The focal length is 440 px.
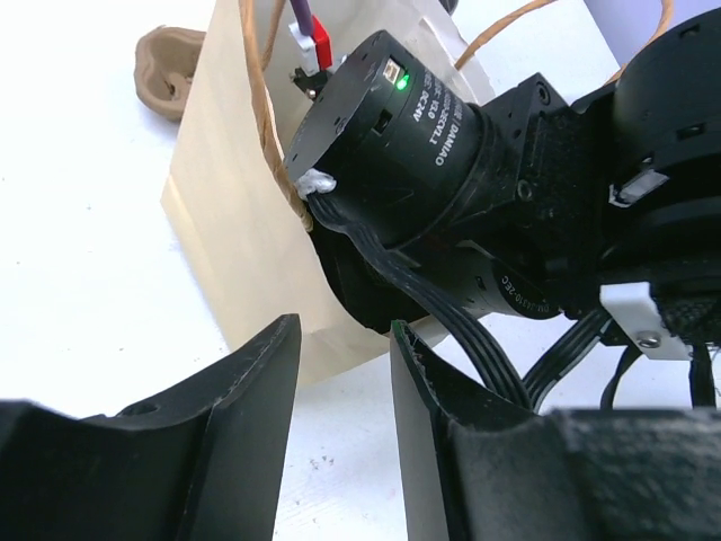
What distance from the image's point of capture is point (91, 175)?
0.443 m

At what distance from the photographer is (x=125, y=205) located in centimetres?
44.2

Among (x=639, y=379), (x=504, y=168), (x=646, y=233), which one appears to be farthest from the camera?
(x=639, y=379)

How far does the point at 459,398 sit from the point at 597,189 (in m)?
0.093

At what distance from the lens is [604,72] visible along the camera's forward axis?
725 mm

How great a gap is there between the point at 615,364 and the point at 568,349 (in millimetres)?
489

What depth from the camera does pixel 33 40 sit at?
471 millimetres

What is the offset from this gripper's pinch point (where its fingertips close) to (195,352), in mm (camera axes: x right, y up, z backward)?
(-148, -55, -267)

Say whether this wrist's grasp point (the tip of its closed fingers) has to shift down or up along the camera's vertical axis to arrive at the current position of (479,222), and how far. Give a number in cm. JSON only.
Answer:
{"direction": "up", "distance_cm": 3.3}

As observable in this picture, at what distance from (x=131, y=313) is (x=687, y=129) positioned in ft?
1.407

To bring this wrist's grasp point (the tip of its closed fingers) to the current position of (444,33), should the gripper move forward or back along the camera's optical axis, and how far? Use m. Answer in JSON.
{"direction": "forward", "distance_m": 0.112}

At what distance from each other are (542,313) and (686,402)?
0.551 meters

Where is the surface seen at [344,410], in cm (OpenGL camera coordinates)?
(-1.4, -13.3, -43.6)

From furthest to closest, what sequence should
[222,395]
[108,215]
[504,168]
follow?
[108,215], [504,168], [222,395]

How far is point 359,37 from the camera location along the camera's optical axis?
0.830ft

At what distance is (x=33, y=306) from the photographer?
0.392 m

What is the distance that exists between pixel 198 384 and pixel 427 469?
4.8 cm

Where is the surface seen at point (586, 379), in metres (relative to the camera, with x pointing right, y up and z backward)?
(0.271, -0.123, -0.522)

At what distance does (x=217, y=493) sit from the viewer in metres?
0.068

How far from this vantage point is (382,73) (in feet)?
0.401

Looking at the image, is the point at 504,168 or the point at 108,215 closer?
the point at 504,168

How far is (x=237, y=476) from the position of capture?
0.253 ft

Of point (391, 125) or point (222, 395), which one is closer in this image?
point (222, 395)

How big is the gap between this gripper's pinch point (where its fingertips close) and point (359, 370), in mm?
314

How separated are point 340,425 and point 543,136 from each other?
1.177 feet

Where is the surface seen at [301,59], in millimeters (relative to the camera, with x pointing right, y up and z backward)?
(-26, 99, -202)

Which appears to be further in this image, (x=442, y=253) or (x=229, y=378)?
(x=442, y=253)
